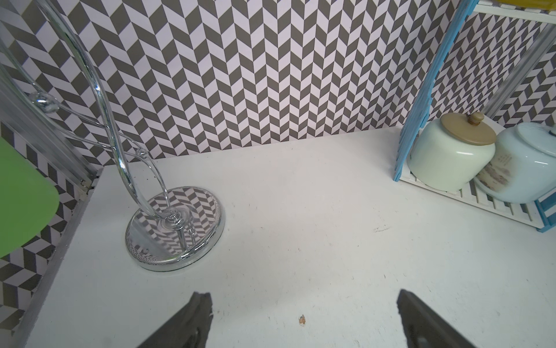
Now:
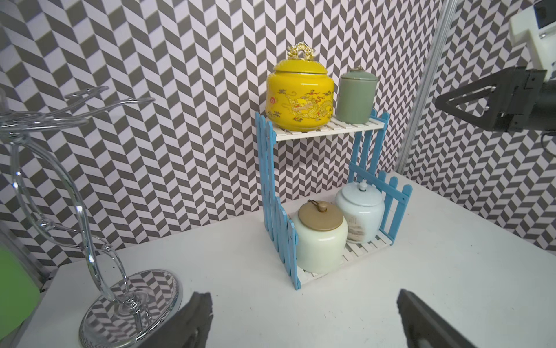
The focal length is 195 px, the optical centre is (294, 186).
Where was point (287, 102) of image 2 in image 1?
out of view
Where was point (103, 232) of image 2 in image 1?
[141, 137]
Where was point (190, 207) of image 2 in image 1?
[232, 123]
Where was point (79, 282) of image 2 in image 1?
[123, 186]
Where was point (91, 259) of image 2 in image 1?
[122, 165]
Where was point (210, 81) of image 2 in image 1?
out of view
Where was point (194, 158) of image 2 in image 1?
[238, 55]
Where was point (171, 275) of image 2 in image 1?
[211, 195]
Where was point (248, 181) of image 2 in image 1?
[300, 99]
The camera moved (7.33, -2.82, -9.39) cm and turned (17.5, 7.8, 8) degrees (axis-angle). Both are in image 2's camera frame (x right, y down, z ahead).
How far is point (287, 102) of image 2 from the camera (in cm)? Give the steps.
In image 1: out of view, so can't triangulate
Estimated depth ≈ 33.2 cm
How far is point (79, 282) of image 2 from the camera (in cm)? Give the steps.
In image 1: (123, 186)
Lens distortion: small, but non-square pixels can throw off triangulation
Estimated depth ≈ 41.4 cm
